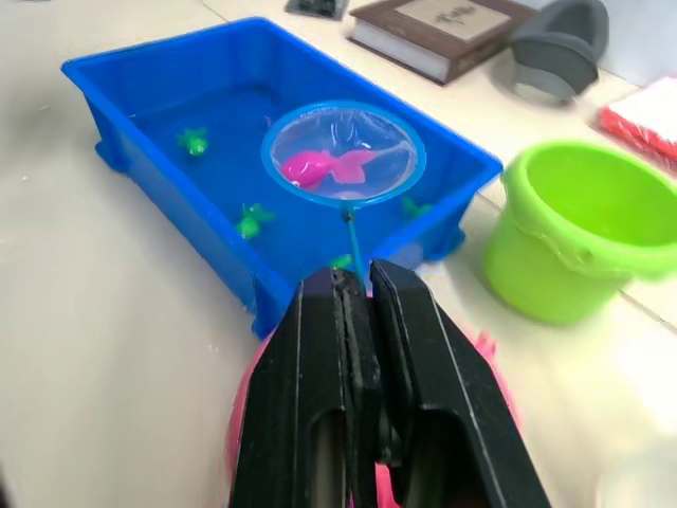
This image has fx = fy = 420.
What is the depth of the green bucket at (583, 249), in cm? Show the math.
Actual span: about 12.0 cm
Edge pixels: (567, 323), (606, 149)
Span in the image = sqrt((606 - 567)^2 + (323 - 149)^2) = 178 px
Depth = focal length * actual span / span in the image = 420 * 12.0 / 178 = 28.3 cm
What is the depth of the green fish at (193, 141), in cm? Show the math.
Actual span: about 2.7 cm
Edge pixels: (178, 143), (207, 141)
Span in the image = sqrt((207 - 178)^2 + (143 - 141)^2) = 29 px
Depth = focal length * actual span / span in the image = 420 * 2.7 / 29 = 39.1 cm
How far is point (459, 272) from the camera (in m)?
0.314
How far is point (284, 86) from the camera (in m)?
0.422
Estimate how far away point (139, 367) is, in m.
0.247
